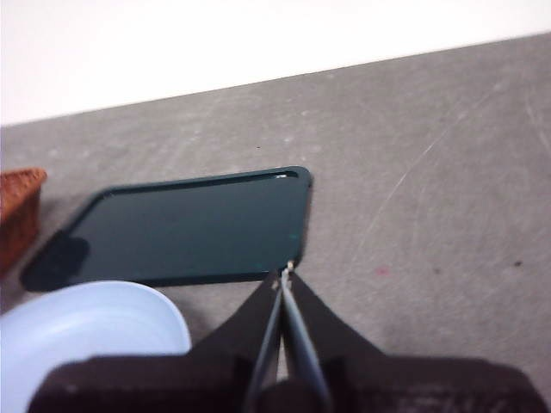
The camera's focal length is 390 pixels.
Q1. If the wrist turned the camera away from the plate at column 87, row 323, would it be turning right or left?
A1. Right.

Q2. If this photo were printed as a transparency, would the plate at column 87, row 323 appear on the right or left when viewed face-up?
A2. Left.

